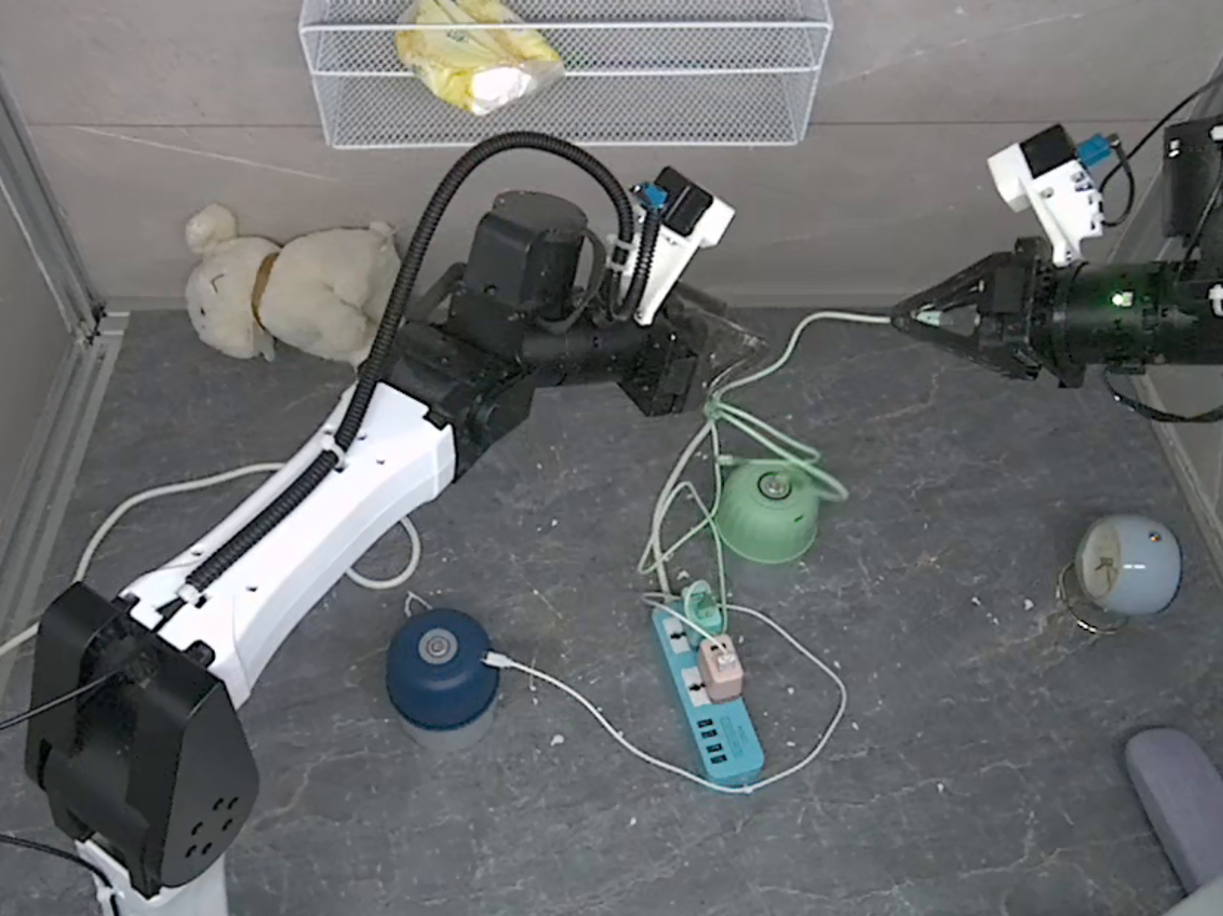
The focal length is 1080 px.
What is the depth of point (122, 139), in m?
1.097
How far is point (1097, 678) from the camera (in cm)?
95.0
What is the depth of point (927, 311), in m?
0.676
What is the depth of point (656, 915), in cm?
82.3
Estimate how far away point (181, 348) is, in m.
1.188
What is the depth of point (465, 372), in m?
0.595
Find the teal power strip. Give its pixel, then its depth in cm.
(726, 746), 87.6 cm
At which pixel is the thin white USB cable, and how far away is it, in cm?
(835, 677), 93.9 cm
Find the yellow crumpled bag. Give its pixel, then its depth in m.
(467, 45), 0.866 m
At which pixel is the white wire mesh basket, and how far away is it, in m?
(635, 61), 0.906 m
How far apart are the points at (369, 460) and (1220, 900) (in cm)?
48.9
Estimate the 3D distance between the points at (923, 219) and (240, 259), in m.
0.738
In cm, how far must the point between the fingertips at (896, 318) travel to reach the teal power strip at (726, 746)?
38.9
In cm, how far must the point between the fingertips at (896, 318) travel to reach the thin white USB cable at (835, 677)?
38.5
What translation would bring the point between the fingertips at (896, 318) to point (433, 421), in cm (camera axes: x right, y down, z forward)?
-28.5, 6.3, -12.1
